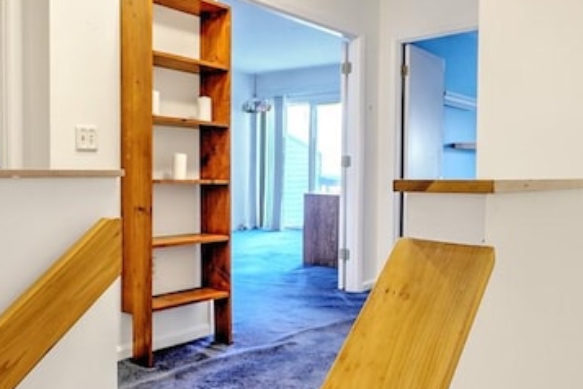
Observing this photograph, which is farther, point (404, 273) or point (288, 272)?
point (288, 272)

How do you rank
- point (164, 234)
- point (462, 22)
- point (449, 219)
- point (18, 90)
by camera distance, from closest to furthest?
point (449, 219), point (18, 90), point (164, 234), point (462, 22)

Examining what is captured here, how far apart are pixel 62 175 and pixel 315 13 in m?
2.84

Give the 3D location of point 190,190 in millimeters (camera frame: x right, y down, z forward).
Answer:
(-546, -23, 3017)

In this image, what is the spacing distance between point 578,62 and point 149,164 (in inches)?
87.6

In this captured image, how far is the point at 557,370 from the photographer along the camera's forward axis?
113 centimetres

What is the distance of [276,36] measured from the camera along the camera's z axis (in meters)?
6.14

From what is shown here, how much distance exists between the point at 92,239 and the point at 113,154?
133cm

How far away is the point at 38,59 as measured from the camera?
239 cm

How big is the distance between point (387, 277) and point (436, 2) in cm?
366

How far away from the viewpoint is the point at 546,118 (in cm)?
310

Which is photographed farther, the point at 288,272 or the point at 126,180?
the point at 288,272

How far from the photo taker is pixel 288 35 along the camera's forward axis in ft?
19.9

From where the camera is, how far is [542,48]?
310cm

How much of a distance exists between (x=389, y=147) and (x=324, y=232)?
5.31 feet

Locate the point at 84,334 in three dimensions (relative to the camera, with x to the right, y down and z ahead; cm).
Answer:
(-51, 34, 138)

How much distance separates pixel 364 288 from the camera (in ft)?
14.2

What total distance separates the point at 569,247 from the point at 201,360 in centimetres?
192

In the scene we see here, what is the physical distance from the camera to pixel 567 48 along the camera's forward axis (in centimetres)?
303

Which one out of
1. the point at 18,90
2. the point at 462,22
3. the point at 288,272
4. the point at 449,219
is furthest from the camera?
the point at 288,272

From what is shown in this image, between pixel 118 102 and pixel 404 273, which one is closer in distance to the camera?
pixel 404 273

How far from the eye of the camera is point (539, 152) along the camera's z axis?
312 cm

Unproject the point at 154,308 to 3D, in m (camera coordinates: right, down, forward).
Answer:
(-0.63, 0.51, 2.56)
